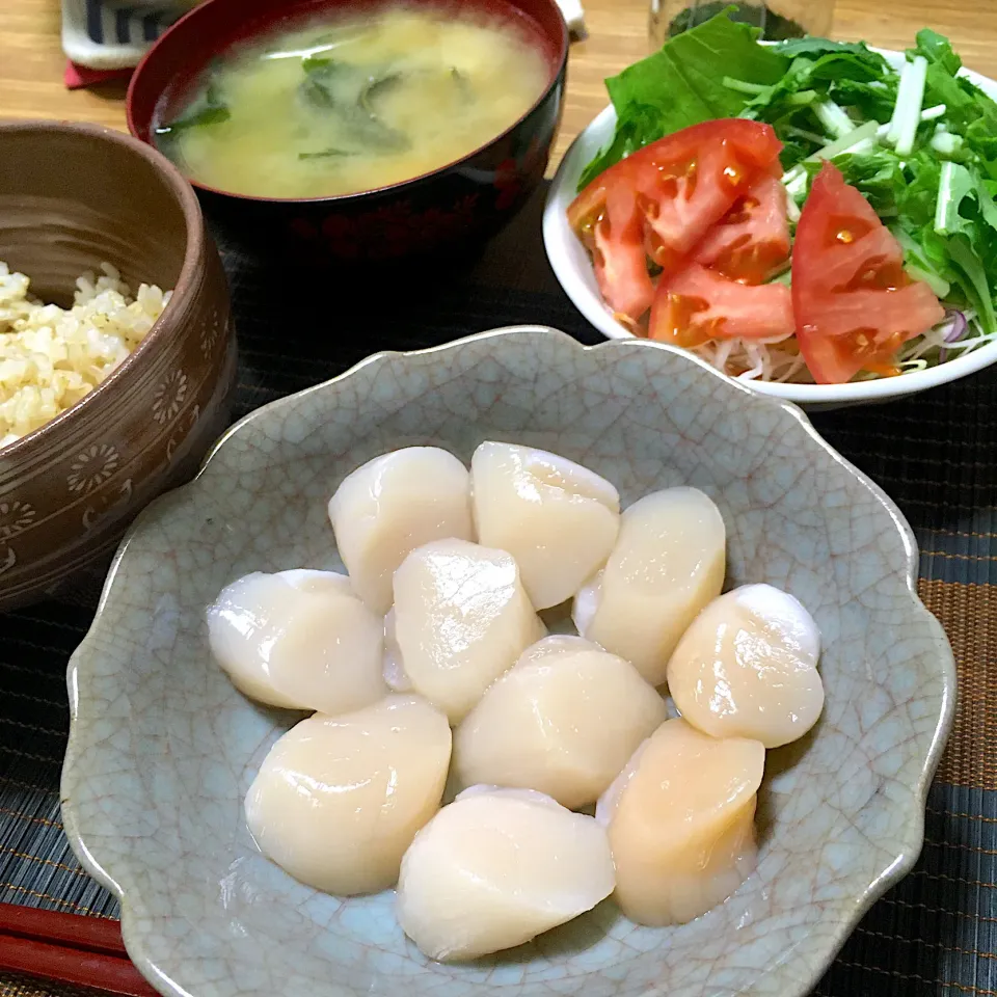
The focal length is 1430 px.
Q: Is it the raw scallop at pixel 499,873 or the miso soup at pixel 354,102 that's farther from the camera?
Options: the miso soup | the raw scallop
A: the miso soup
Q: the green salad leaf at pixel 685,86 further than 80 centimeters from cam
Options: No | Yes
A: No
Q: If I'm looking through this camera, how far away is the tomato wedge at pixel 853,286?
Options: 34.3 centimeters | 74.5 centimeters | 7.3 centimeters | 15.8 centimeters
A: 34.3 centimeters
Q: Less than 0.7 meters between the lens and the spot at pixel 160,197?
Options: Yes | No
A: Yes
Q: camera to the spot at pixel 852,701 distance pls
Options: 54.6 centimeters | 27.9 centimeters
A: 27.9 centimeters
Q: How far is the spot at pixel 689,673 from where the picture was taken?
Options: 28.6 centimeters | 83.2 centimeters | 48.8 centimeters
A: 28.6 centimeters
